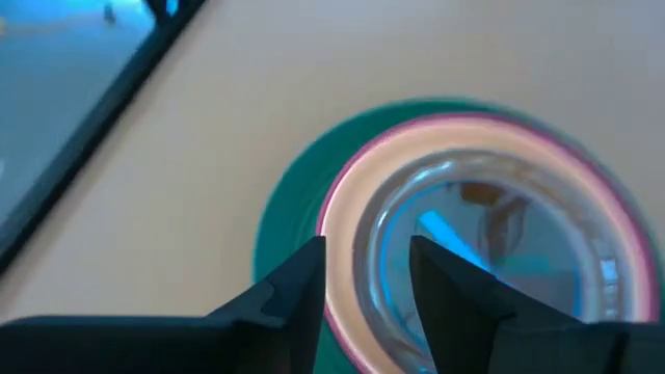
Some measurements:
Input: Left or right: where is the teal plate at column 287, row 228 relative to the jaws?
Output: Relative to the gripper, the teal plate at column 287, row 228 is on the left.
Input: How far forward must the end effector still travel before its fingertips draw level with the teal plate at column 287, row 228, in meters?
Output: Counting only the direction the gripper points, the teal plate at column 287, row 228 is ahead of the jaw tips by 0.119 m.
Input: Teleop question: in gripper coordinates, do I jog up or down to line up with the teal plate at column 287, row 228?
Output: In the end effector's frame, the vertical direction toward the teal plate at column 287, row 228 is down.
